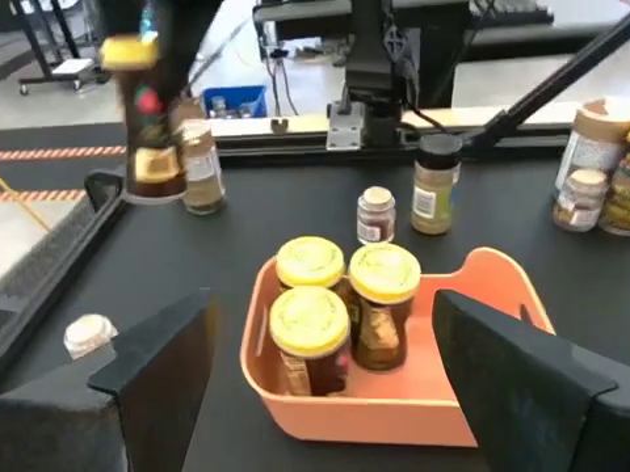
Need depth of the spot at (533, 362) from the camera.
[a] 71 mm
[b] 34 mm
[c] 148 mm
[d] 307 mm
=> [a] 71 mm
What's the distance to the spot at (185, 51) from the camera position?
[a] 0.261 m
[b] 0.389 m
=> [a] 0.261 m
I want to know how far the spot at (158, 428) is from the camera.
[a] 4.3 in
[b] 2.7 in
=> [b] 2.7 in
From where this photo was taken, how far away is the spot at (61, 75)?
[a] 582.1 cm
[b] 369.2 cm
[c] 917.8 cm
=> [b] 369.2 cm
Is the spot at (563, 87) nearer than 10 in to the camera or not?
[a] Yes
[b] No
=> [b] No
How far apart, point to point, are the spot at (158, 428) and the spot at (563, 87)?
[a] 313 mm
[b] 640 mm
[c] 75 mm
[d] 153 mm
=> [b] 640 mm
